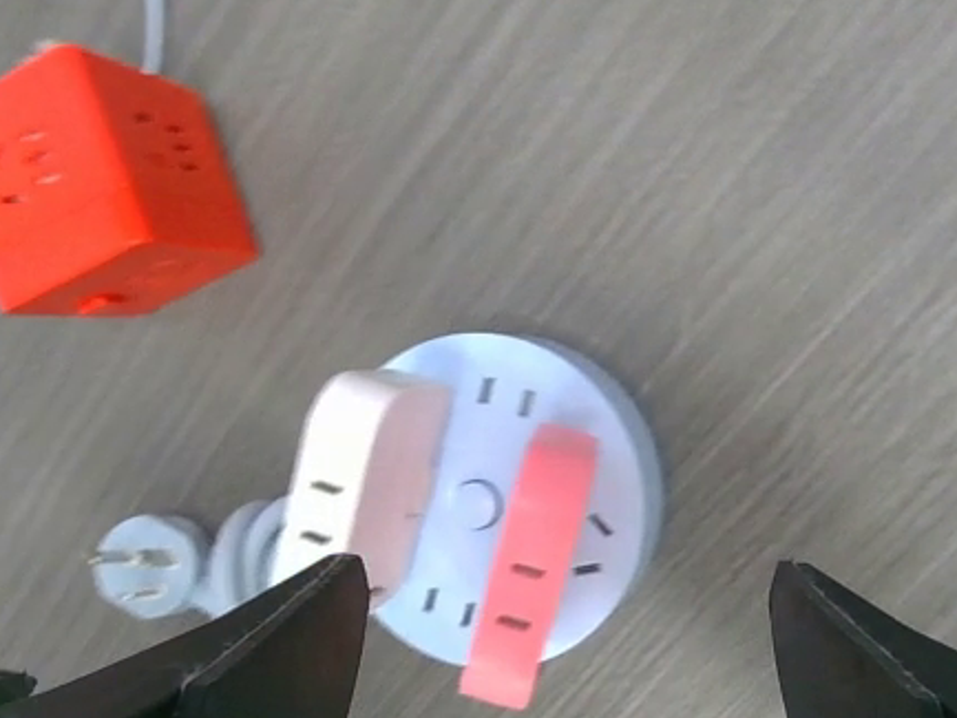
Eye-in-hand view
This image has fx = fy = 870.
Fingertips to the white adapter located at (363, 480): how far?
7 centimetres
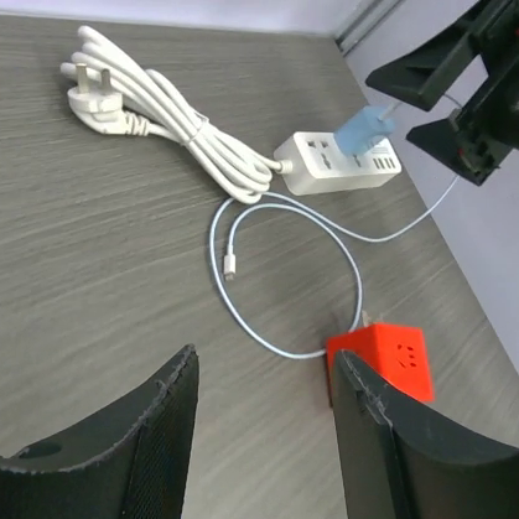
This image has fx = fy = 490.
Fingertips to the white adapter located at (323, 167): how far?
34 centimetres
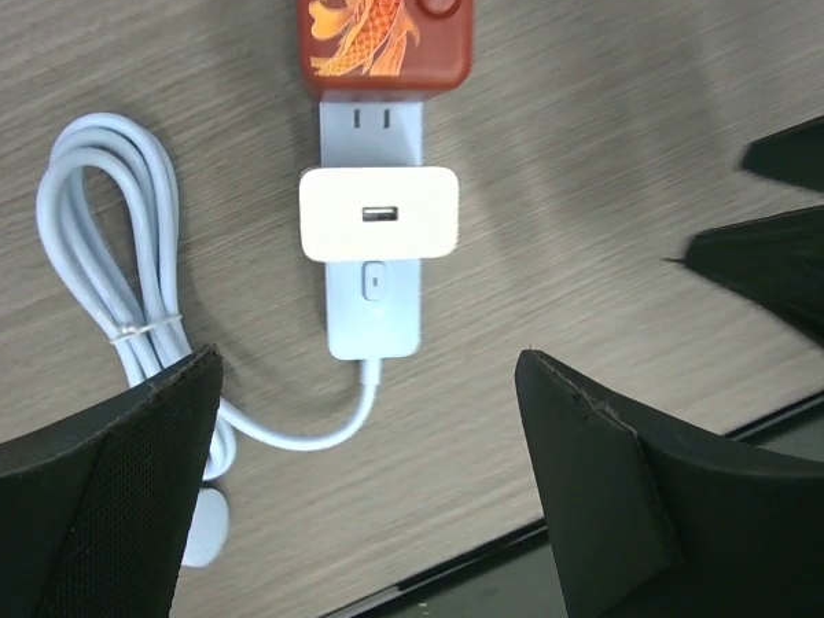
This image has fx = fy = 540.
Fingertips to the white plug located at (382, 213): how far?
6 centimetres
